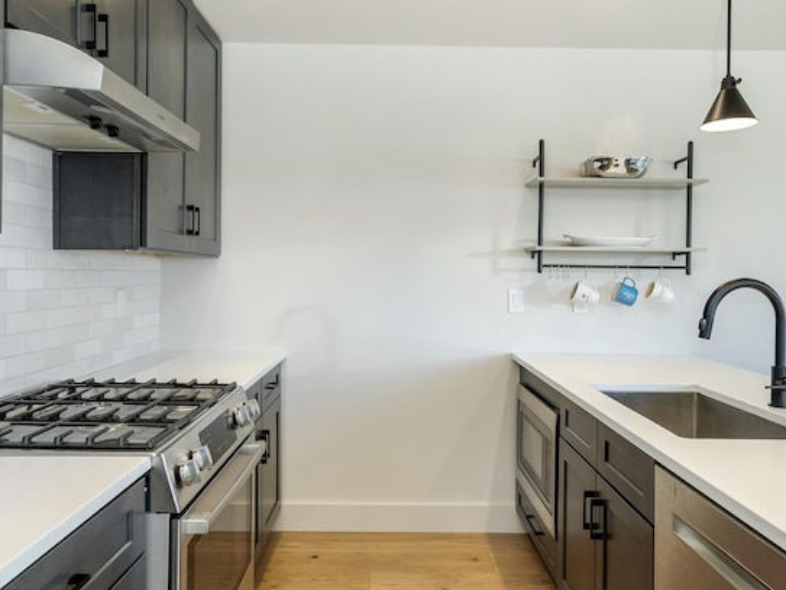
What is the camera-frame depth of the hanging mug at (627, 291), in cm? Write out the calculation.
Edges: (626, 276), (626, 306)
Physical size across the line of sight: about 14.7 cm
Size in the image = 306 - 276 = 30 px
Focal length: about 540 px
Depth = focal length * physical size / size in the image = 540 * 14.7 / 30 = 264.6 cm
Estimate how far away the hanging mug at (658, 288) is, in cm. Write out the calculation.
Edges: (645, 293), (674, 293)
Physical size across the line of sight: about 14.6 cm
Size in the image = 674 - 645 = 29 px
Depth = focal length * physical size / size in the image = 540 * 14.6 / 29 = 271.9 cm
